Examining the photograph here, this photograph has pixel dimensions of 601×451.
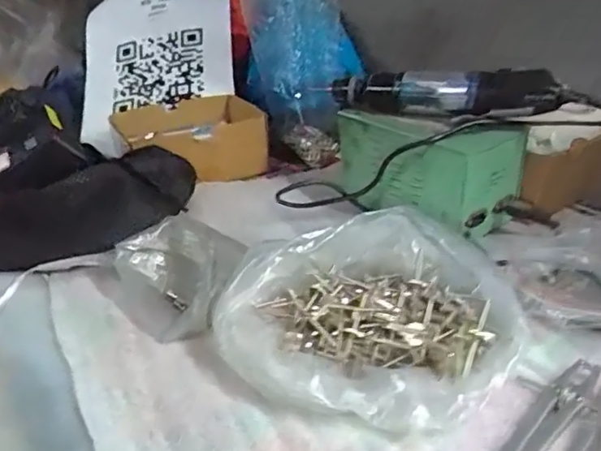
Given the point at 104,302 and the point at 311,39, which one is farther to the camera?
the point at 311,39

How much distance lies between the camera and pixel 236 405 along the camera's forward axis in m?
0.35

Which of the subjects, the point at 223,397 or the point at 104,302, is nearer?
the point at 223,397

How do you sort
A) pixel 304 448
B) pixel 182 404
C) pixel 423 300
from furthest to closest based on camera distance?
pixel 423 300 → pixel 182 404 → pixel 304 448

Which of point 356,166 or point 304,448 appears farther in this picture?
point 356,166

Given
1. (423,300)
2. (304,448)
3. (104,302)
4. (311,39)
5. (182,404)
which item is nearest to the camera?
(304,448)

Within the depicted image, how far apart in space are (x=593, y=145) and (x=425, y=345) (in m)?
0.30

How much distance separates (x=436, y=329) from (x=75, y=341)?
25.0cm

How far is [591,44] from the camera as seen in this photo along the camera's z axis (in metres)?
0.76

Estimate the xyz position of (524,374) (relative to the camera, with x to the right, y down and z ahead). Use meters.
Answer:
(0.142, 0.095, 0.362)

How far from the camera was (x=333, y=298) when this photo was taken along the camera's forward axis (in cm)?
41.6

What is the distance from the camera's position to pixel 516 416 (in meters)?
0.34

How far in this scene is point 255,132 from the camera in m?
0.65

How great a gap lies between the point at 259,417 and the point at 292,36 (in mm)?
466

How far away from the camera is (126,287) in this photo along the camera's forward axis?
46.6 cm

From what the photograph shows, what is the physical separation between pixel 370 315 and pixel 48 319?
0.24 m

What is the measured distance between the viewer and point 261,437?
1.074ft

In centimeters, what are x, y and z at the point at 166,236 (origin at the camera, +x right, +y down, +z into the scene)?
(-11.3, 0.9, 48.0)

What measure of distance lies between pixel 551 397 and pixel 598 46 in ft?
2.01

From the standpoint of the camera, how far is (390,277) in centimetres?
43.2

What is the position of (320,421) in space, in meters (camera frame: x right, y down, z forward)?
(0.012, 0.116, 0.337)

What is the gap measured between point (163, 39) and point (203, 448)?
0.62 m

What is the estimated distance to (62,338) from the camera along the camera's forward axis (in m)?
0.40
